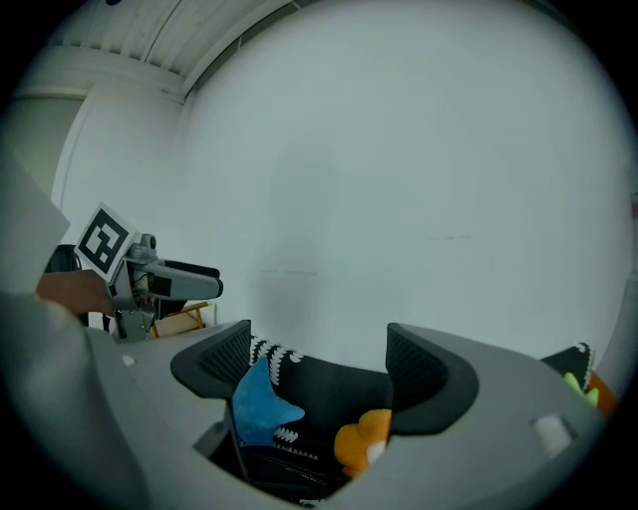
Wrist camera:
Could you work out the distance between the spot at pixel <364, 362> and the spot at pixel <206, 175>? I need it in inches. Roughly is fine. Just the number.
40
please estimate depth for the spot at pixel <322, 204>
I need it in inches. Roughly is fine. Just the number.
15
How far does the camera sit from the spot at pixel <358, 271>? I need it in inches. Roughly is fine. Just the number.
14
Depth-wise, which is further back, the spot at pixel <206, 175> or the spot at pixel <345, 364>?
spot at pixel <206, 175>
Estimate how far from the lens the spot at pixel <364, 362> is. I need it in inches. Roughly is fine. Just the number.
14
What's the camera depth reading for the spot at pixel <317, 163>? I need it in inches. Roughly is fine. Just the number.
14
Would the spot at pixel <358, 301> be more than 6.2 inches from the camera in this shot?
yes
